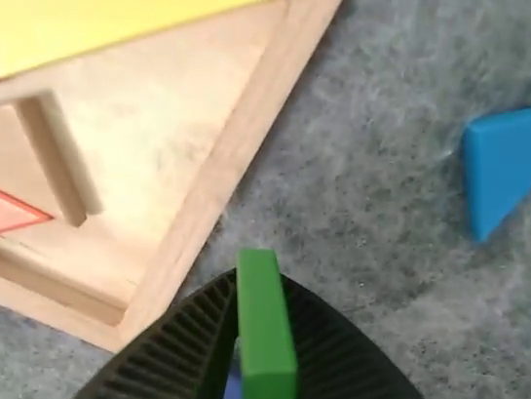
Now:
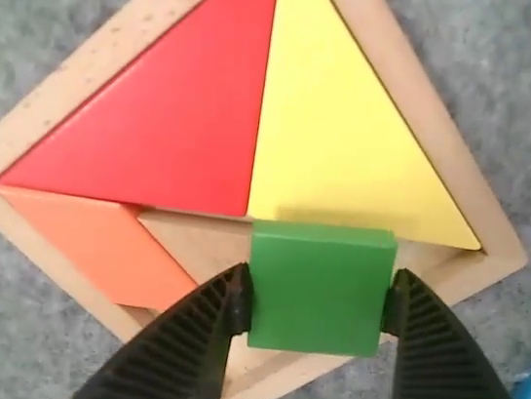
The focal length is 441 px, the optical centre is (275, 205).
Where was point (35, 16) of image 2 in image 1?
out of view
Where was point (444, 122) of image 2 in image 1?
out of view
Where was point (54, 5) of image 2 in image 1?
out of view
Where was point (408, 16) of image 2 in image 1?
out of view
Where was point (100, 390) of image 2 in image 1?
on the gripper
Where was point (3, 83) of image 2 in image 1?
out of view
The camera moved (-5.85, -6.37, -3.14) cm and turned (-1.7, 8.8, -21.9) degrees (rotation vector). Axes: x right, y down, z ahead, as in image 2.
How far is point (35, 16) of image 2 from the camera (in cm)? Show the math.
In image 1: out of view, so can't triangulate
Estimated depth ≈ 11.9 cm
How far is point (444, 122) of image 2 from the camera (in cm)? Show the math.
In image 1: out of view, so can't triangulate
Estimated depth ≈ 12.4 cm
